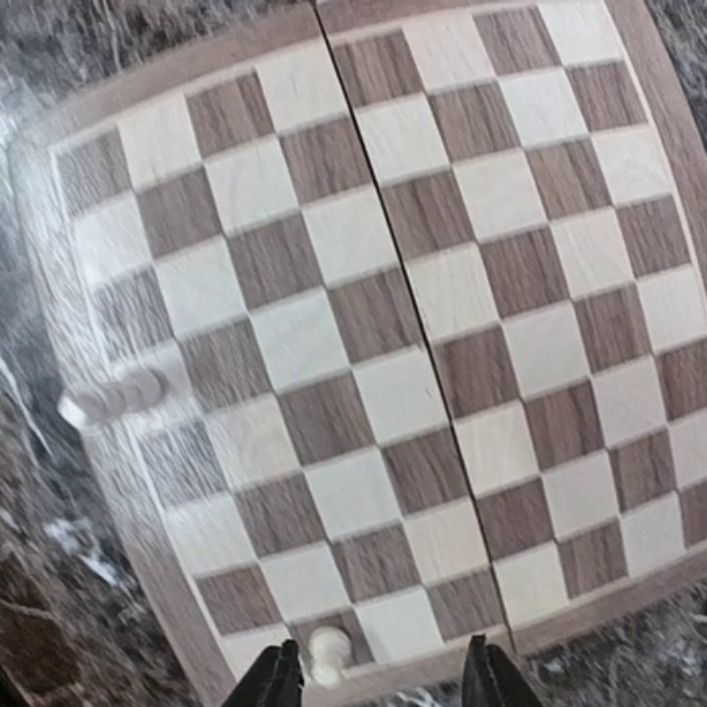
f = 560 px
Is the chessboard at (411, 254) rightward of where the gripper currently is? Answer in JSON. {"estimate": true}
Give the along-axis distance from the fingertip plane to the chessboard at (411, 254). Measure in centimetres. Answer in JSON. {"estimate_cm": 13.7}
